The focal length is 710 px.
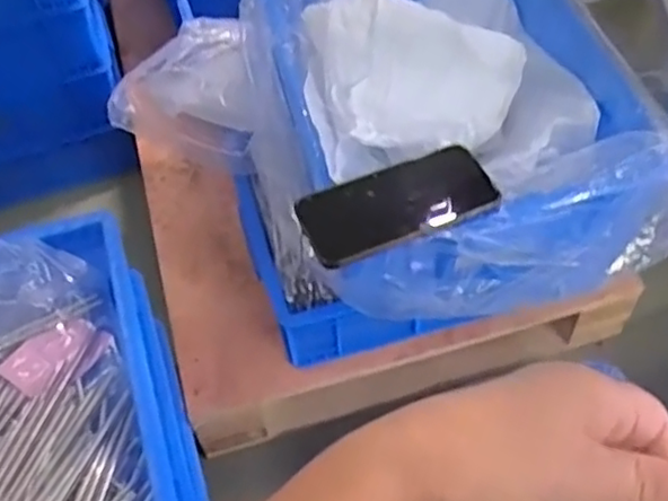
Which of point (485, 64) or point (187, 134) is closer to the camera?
point (485, 64)

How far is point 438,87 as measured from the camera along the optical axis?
68.9 centimetres

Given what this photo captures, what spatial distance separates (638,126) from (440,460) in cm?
49.3

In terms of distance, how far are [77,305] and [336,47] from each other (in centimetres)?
35.5

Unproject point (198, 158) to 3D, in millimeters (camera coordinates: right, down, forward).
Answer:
(-193, -131, 1011)

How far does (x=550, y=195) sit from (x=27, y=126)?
0.769 meters

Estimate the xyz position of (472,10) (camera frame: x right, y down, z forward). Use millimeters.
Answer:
(157, -272, 807)

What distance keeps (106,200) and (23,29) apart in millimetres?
286

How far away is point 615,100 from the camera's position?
2.233 feet

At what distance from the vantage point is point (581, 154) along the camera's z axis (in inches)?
25.95

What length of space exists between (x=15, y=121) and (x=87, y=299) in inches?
17.22

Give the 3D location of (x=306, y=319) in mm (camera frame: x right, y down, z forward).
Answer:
(-29, 73, 751)

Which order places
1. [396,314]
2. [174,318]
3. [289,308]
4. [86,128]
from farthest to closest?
[86,128] > [174,318] > [289,308] > [396,314]

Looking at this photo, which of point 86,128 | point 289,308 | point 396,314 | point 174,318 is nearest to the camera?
point 396,314

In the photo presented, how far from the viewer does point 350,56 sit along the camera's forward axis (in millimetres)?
665

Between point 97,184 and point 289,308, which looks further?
point 97,184

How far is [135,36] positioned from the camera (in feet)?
4.087

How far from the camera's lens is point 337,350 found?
807 millimetres

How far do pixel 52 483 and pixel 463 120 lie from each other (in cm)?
50.1

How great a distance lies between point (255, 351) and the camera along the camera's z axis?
0.837 metres

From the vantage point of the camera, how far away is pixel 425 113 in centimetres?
68.9

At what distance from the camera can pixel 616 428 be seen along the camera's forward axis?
28.8 centimetres

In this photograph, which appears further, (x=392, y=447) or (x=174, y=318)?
(x=174, y=318)
